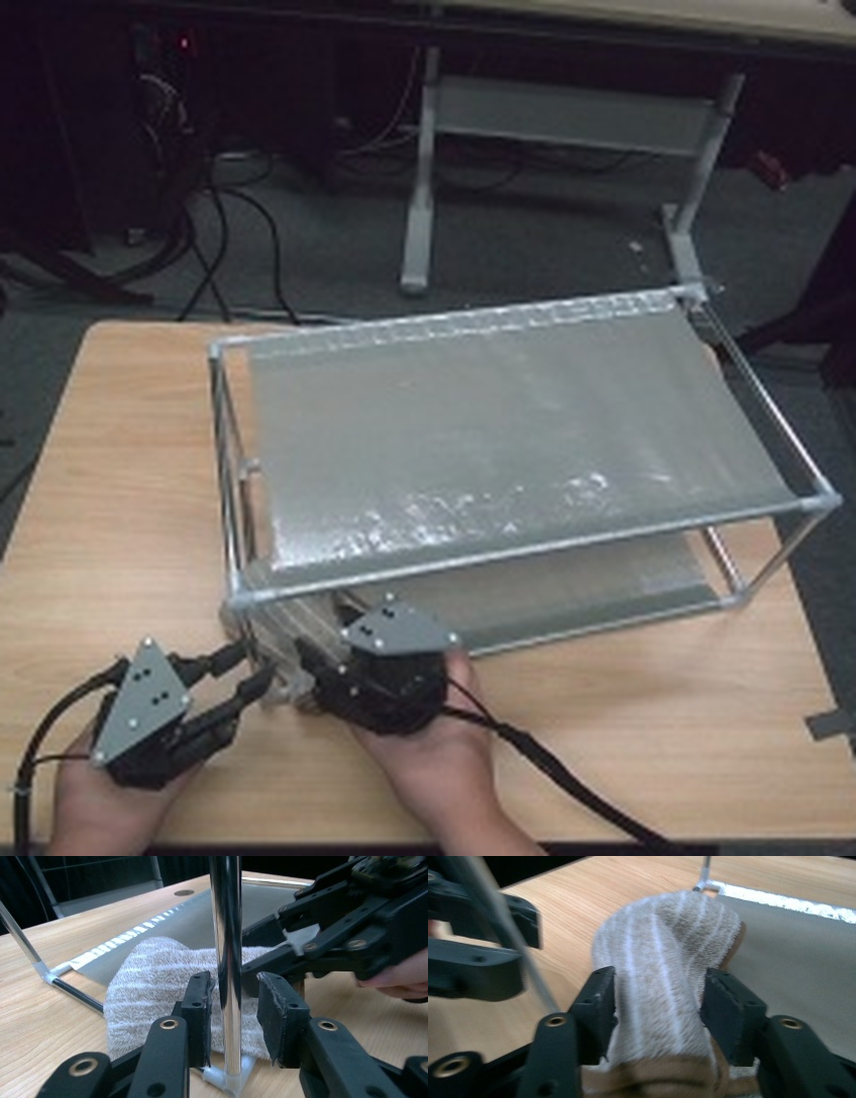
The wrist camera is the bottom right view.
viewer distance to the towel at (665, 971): 3.9 in
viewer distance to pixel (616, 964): 4.3 in
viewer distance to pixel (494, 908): 3.5 in
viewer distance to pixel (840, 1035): 5.9 in
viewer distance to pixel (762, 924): 9.4 in
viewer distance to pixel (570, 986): 7.4 in
